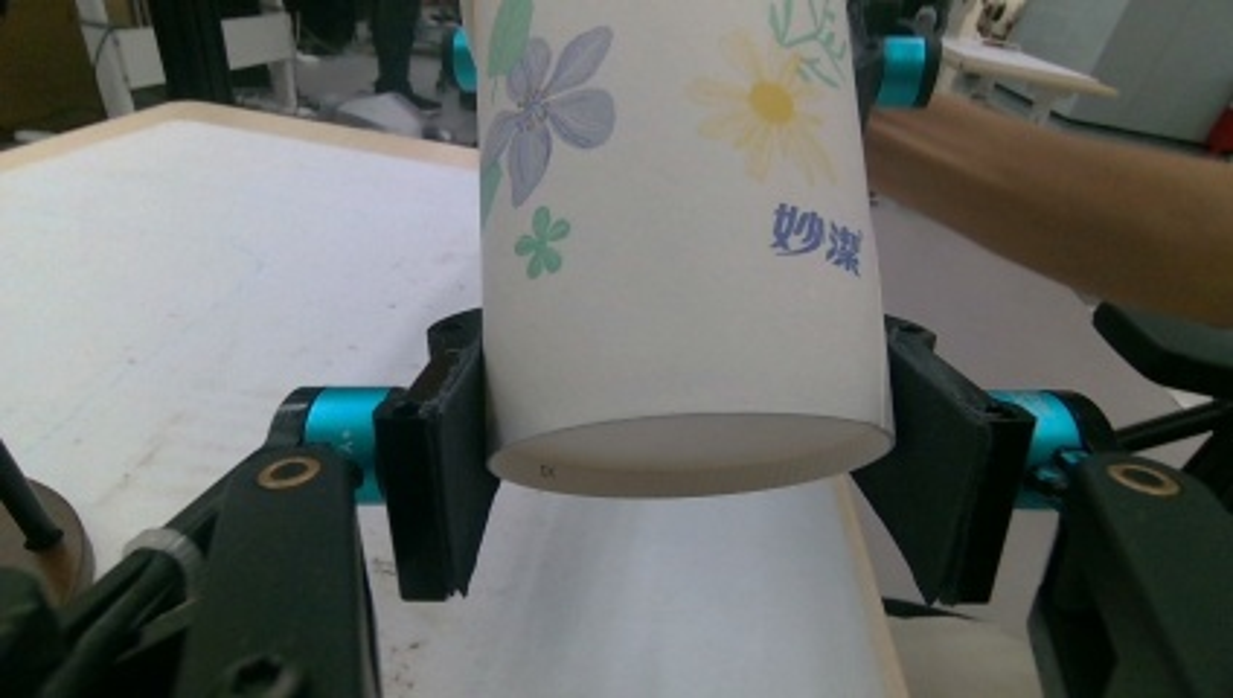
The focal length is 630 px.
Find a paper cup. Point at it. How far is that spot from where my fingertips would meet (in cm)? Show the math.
Where the fingertips would meet: pixel (670, 390), depth: about 11.4 cm
Paper cup: pixel (687, 347), depth: about 6.2 cm
Forward = object depth - fingertip depth = 6.2 - 11.4 = -5.2 cm
Right of the fingertips: about -0.3 cm
Down from the fingertips: about -0.8 cm
Distance = sqrt(forward^2 + right^2 + down^2) = sqrt((-5.2)^2 + (-0.3)^2 + (-0.8)^2) = 5.3 cm
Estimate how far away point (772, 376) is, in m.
0.062
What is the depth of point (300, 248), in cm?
37.2
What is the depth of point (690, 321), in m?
0.062
